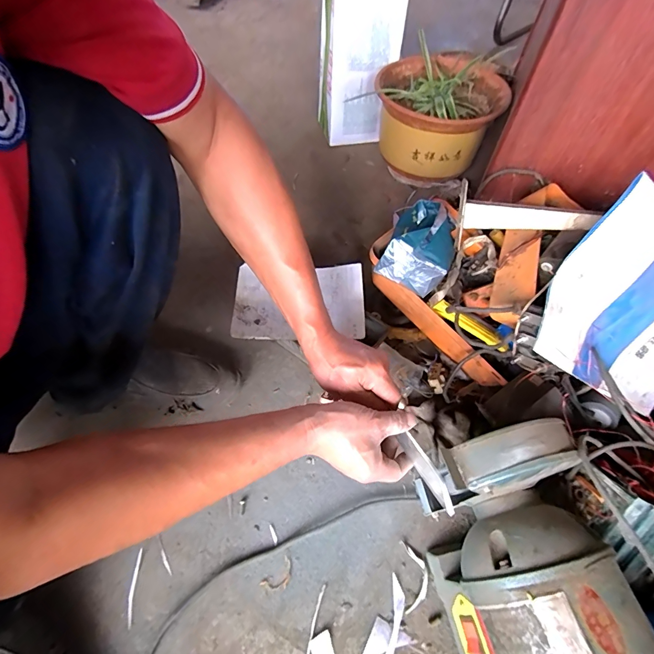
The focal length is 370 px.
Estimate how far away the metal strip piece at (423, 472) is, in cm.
41.6
